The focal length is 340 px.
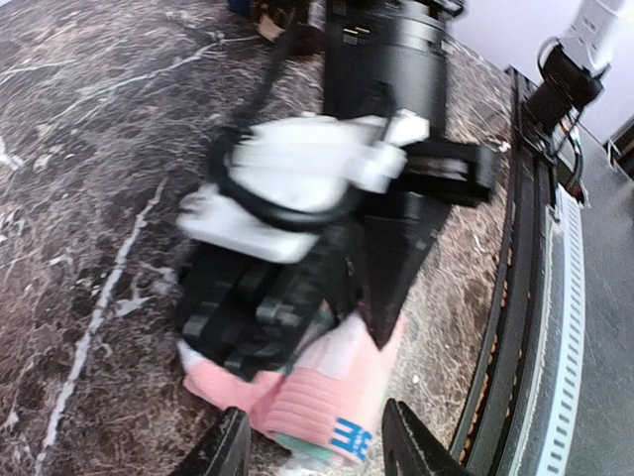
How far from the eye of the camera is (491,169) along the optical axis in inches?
3.72

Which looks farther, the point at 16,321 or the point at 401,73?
the point at 16,321

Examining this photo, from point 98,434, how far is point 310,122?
0.170 meters

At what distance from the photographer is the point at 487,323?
22.2cm

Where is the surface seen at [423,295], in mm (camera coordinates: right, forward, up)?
(77, 218, -37)

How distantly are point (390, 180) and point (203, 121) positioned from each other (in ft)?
0.589

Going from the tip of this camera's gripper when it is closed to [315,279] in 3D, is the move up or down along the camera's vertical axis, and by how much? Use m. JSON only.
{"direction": "up", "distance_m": 0.043}

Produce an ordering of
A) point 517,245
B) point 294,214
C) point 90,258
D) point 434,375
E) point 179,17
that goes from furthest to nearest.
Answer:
point 179,17
point 517,245
point 434,375
point 90,258
point 294,214

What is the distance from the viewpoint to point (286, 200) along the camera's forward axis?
75mm

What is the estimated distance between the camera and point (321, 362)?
0.140 metres

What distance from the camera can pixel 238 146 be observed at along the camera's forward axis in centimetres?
9.5

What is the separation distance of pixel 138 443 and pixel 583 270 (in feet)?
1.376

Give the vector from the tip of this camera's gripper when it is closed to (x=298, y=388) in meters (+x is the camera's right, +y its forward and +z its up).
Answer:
(-0.006, 0.042, -0.010)

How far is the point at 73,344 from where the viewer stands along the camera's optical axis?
144 mm

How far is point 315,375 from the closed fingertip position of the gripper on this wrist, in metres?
0.046

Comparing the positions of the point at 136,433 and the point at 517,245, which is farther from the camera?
the point at 517,245

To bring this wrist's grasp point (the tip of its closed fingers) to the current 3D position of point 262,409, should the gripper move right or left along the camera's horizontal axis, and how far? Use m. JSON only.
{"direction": "left", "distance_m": 0.023}

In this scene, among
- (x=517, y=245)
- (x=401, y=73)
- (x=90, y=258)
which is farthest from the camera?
(x=517, y=245)

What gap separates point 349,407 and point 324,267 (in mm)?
78

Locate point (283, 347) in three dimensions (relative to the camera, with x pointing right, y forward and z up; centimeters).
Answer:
(-0.6, 7.2, -2.4)

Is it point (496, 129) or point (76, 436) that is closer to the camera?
point (76, 436)

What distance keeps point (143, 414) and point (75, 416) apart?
37mm

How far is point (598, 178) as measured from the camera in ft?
1.412

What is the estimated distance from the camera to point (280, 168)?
8.5 cm

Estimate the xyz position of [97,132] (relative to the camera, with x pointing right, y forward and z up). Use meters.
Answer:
(-0.156, 0.210, 0.079)

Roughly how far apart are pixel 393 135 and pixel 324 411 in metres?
0.105

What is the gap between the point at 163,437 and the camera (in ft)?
0.449
